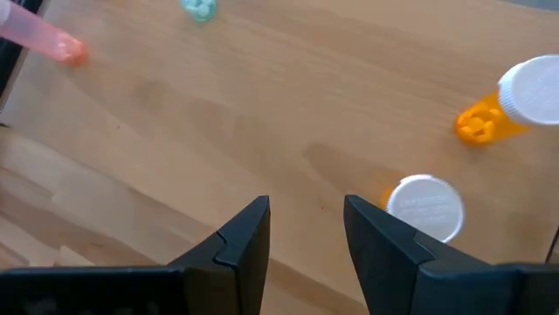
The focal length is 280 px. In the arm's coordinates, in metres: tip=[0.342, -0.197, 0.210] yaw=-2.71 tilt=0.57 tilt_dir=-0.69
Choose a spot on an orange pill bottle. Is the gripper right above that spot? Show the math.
Orange pill bottle: pixel (519, 108)
Where the gripper would land: (332, 204)
Error right in the picture ~ 0.076 m
Error up in the picture ~ 0.036 m
Picture right, in the arm's axes = (cos(yaw), sin(yaw)) = (cos(-2.71), sin(-2.71)) = (-0.908, -0.418)
Picture up, in the arm's axes = (-sin(yaw), cos(yaw)) = (0.418, -0.908)
Move = error right * picture right + error up * picture up = 0.076 * (-0.908, -0.418) + 0.036 * (0.418, -0.908) = (-0.054, -0.064) m
Goal = tip + move = (0.342, -0.197) + (-0.054, -0.064) = (0.288, -0.261) m
Length of the move = sqrt((-0.054)**2 + (-0.064)**2) = 0.084 m
Lined up (within 0.02 m)? 0.084 >= 0.02, so no
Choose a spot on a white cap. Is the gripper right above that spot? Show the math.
White cap: pixel (528, 83)
Where the gripper would land: (332, 204)
Error right in the picture ~ 0.080 m
Error up in the picture ~ 0.046 m
Picture right, in the arm's axes = (cos(yaw), sin(yaw)) = (cos(-2.71), sin(-2.71)) = (-0.908, -0.418)
Picture up, in the arm's axes = (-sin(yaw), cos(yaw)) = (0.418, -0.908)
Move = error right * picture right + error up * picture up = 0.080 * (-0.908, -0.418) + 0.046 * (0.418, -0.908) = (-0.053, -0.075) m
Goal = tip + move = (0.342, -0.197) + (-0.053, -0.075) = (0.289, -0.272) m
Length of the move = sqrt((-0.053)**2 + (-0.075)**2) = 0.092 m
Lined up (within 0.02 m)? 0.092 >= 0.02, so no
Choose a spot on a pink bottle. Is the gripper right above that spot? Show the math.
Pink bottle: pixel (24, 29)
Where the gripper would land: (332, 204)
Error right in the picture ~ -0.202 m
Error up in the picture ~ 0.117 m
Picture right, in the arm's axes = (cos(yaw), sin(yaw)) = (cos(-2.71), sin(-2.71)) = (-0.908, -0.418)
Picture up, in the arm's axes = (-sin(yaw), cos(yaw)) = (0.418, -0.908)
Move = error right * picture right + error up * picture up = -0.202 * (-0.908, -0.418) + 0.117 * (0.418, -0.908) = (0.232, -0.022) m
Goal = tip + move = (0.342, -0.197) + (0.232, -0.022) = (0.574, -0.219) m
Length of the move = sqrt(0.232**2 + (-0.022)**2) = 0.233 m
Lined up (within 0.02 m)? 0.233 >= 0.02, so no
